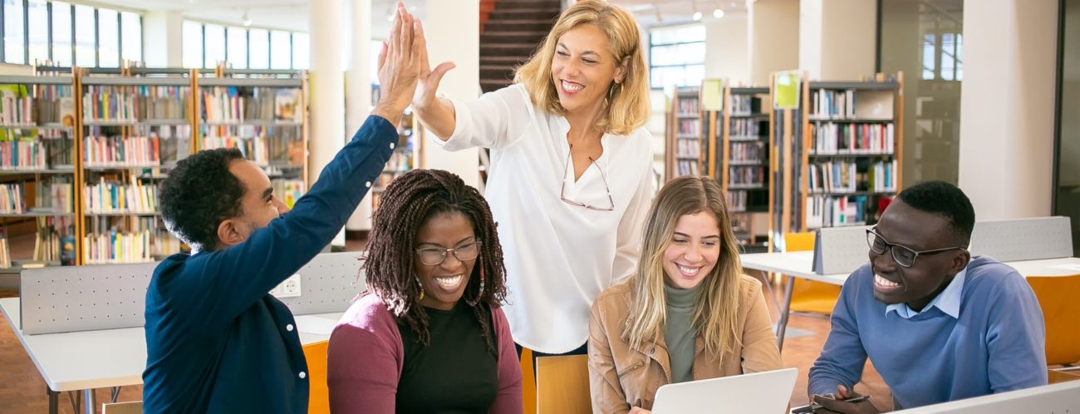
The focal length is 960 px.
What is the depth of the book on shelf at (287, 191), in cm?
921.1
